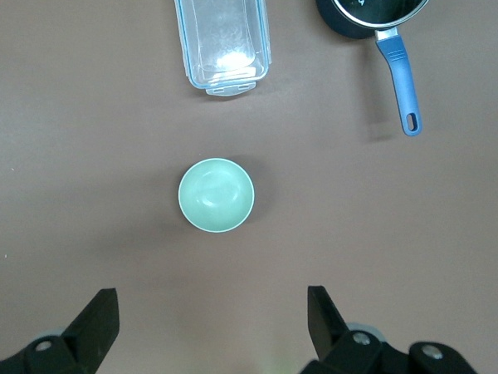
Operator: How far is the green bowl near (217,190) in front of your fingers, counting only the gripper's forward direction? I need it in cm. Just the number.
Robot: 44.6
